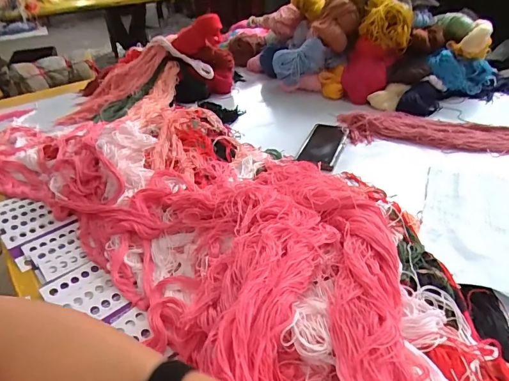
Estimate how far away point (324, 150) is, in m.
0.737
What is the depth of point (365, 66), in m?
0.871
